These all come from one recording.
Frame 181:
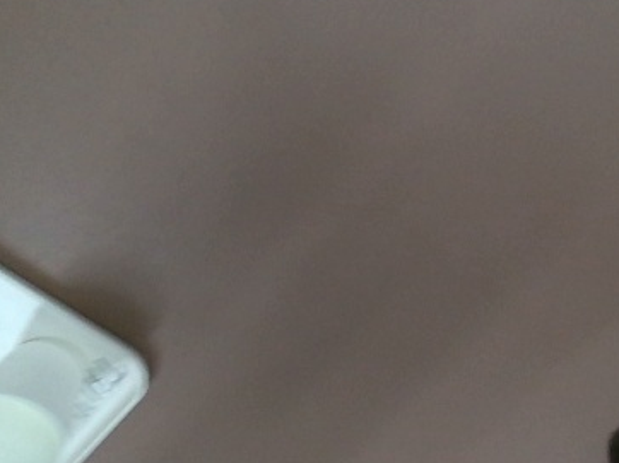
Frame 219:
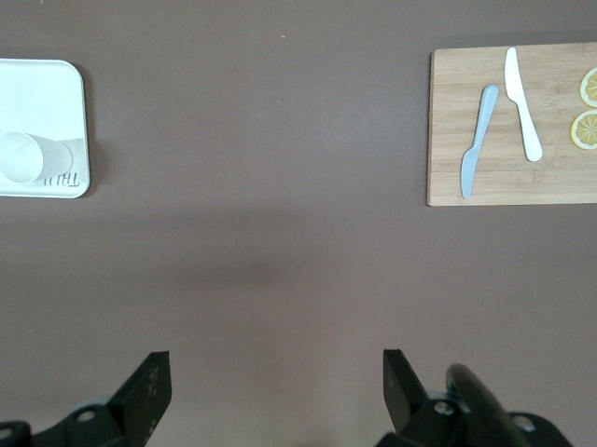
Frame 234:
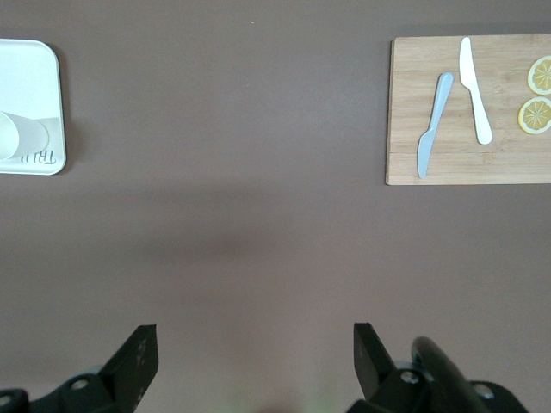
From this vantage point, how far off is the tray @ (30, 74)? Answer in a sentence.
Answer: Along the camera's viewing axis, the tray @ (30, 74) is 557 millimeters out.
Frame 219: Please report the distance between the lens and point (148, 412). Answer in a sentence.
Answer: Looking through the camera, point (148, 412) is about 127 millimeters away.
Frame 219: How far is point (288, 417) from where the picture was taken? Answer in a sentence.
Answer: The z-distance from the camera to point (288, 417) is 671 millimeters.
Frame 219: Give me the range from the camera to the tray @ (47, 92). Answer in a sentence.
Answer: The distance between the camera and the tray @ (47, 92) comes out to 584 millimeters.
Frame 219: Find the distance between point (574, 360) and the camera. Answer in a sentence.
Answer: Along the camera's viewing axis, point (574, 360) is 630 millimeters out.
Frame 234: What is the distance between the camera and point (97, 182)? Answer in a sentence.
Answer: The distance between the camera and point (97, 182) comes out to 594 millimeters.
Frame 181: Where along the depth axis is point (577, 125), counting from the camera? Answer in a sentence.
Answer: The z-distance from the camera to point (577, 125) is 442 millimeters.
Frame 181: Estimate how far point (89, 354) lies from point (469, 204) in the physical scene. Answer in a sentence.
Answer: Point (469, 204) and point (89, 354) sit about 307 millimeters from each other.
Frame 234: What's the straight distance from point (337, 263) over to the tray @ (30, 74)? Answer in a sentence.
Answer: The straight-line distance between point (337, 263) and the tray @ (30, 74) is 625 millimeters.
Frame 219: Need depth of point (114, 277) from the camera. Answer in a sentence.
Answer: In camera coordinates, point (114, 277) has a depth of 637 millimeters.
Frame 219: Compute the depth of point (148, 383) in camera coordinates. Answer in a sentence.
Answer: In camera coordinates, point (148, 383) has a depth of 127 millimeters.
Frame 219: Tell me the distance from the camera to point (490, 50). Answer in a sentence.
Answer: In camera coordinates, point (490, 50) has a depth of 547 millimeters.
